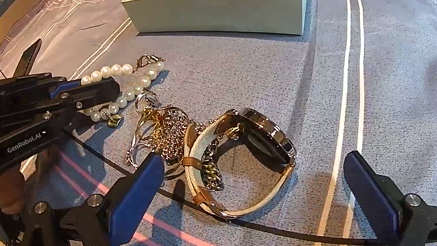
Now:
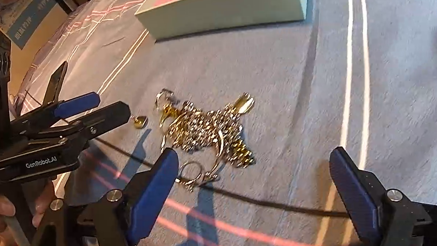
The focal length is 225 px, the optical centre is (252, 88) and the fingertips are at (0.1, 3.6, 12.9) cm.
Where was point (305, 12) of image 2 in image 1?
[302, 28]
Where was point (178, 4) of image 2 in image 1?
out of view
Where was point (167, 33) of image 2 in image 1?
[152, 27]
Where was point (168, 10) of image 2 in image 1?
[157, 2]
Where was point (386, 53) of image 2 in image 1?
[381, 82]
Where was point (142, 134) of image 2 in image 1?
[116, 134]
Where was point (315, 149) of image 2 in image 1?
[307, 172]
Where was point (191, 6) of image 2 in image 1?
[182, 2]
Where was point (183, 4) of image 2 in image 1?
out of view
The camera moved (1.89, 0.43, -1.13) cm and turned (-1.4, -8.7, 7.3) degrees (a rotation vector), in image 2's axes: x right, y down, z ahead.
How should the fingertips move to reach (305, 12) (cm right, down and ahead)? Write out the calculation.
Same point in image 1: (302, 28)
Lens distortion: small
Without the rotation = (302, 28) rotated by (1.4, 8.7, -7.3) degrees = (331, 11)
Parallax in x = 331 - 305 = 26 px
Pixels from centre = 331 - 252 = 79 px
Depth = (focal length * move right - pixels from centre * move ahead) / parallax = (225 * 1.89 - 79 * (-1.13)) / 26 = (425.25 - (-89.27)) / 26 = 514.52 / 26 = 19.8 cm
Right of the camera: about 5.0 cm
Down from the camera: about -7.1 cm
Offset = (right, down, depth) - fingertips = (5.0, -7.1, 19.8) - (0.1, 3.6, 12.9) = (4.9, -10.7, 6.9) cm
Is that point where the fingertips would close? no
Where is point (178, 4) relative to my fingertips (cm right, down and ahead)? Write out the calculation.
Same point in image 1: out of view, so can't triangulate
Depth by eye: about 21.8 cm
Right of the camera: about -7.9 cm
Down from the camera: about -9.0 cm
Offset = (right, down, depth) - fingertips = (-7.9, -9.0, 21.8) - (0.1, 3.6, 12.9) = (-8.0, -12.6, 8.9) cm
Is that point where the fingertips would close? no
